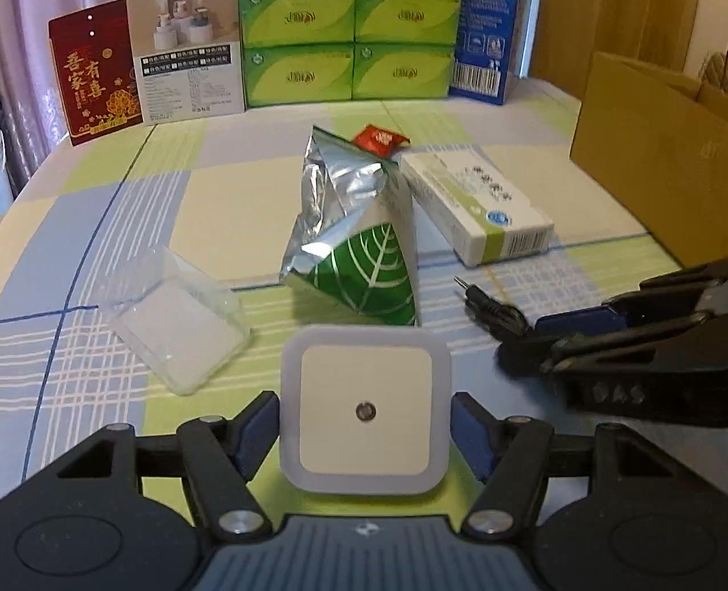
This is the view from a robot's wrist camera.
pixel column 679, row 179 or pixel column 674, row 406 nearer to camera
pixel column 674, row 406
pixel column 175, row 222 or pixel column 610, row 187 nearer to camera
pixel column 175, row 222
pixel column 574, row 31 or pixel column 247, row 292 nearer to camera
pixel column 247, row 292
What's the camera depth reading for pixel column 336, row 449, in cm?
14.1
I need the actual distance from pixel column 610, row 187 to pixel column 336, row 449, not the on-screen one. (in cm)
37.8
For the log: distance between pixel column 247, row 292 and pixel column 574, row 31, in cm?
76.8
